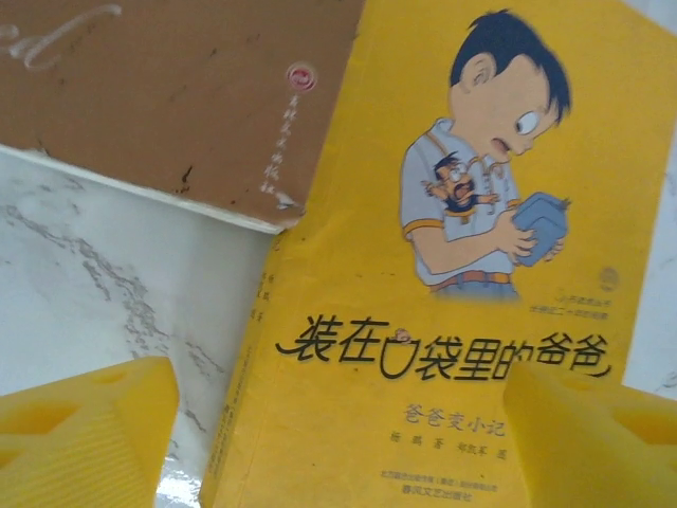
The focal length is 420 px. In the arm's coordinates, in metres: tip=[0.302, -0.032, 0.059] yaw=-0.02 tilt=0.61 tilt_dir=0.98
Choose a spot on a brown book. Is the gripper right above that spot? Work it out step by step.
Brown book: at (180, 95)
Spot straight below the gripper: (303, 347)
Gap right in the image ≈ -0.035 m
Gap up in the image ≈ 0.068 m
Image right, in the arm's axes = (cos(yaw), sin(yaw)) = (cos(-0.02), sin(-0.02)) = (1.000, -0.020)
Image up, in the arm's axes = (-sin(yaw), cos(yaw)) = (0.020, 1.000)
Move = gap right · image right + gap up · image up = -0.035 · (1.000, -0.020) + 0.068 · (0.020, 1.000) = (-0.034, 0.069) m
New position = tip + move = (0.302, -0.032) + (-0.034, 0.069) = (0.268, 0.037) m
Length of the move = √((-0.034)² + 0.069²) = 0.077 m
Lined up (within 0.02 m)? 0.077 ≥ 0.02, so no
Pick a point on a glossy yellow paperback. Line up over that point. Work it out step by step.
Glossy yellow paperback: at (423, 265)
Spot straight below the gripper: (303, 347)
Gap right in the image ≈ 0.040 m
Gap up in the image ≈ 0.026 m
Image right, in the arm's axes = (cos(yaw), sin(yaw)) = (cos(-0.02), sin(-0.02)) = (1.000, -0.020)
Image up, in the arm's axes = (-sin(yaw), cos(yaw)) = (0.020, 1.000)
Move = gap right · image right + gap up · image up = 0.040 · (1.000, -0.020) + 0.026 · (0.020, 1.000) = (0.041, 0.025) m
New position = tip + move = (0.302, -0.032) + (0.041, 0.025) = (0.343, -0.007) m
Length of the move = √(0.041² + 0.025²) = 0.048 m
Lined up before the move (within 0.02 m)? 0.048 ≥ 0.02, so no
